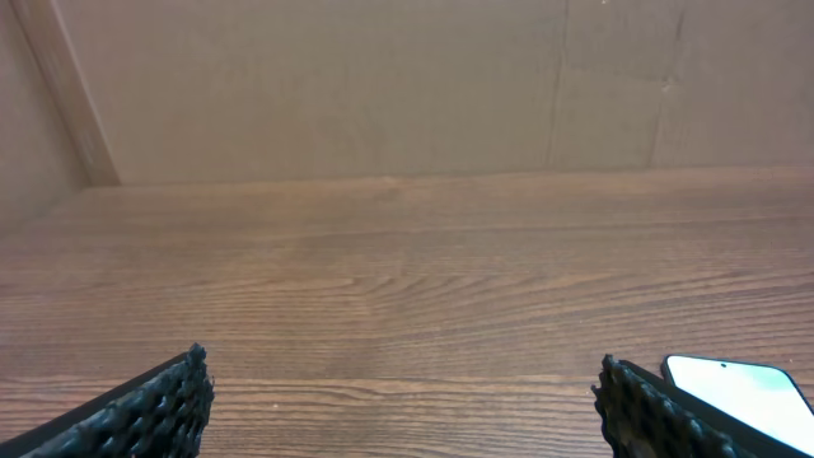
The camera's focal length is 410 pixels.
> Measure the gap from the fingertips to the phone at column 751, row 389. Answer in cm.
29.3 cm from the fingertips.
